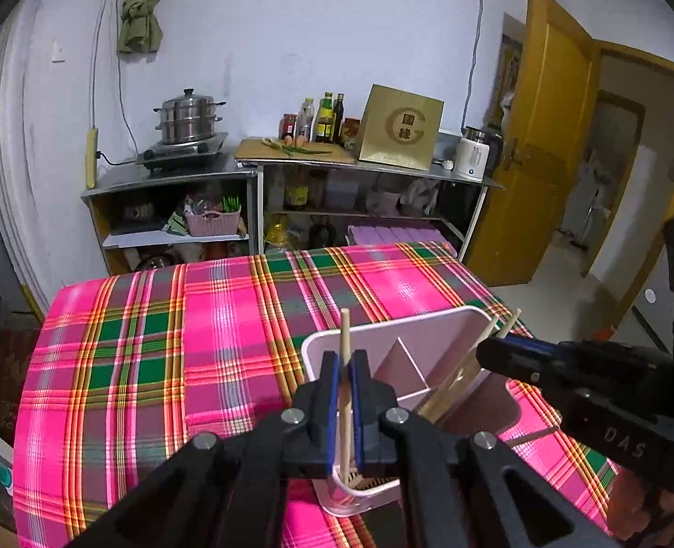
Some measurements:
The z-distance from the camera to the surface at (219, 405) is 25.4 cm.
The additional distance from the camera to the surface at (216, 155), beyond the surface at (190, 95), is 19.7 cm.
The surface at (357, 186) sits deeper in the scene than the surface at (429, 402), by 125.1 cm.
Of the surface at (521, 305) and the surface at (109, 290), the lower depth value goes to the surface at (109, 290).
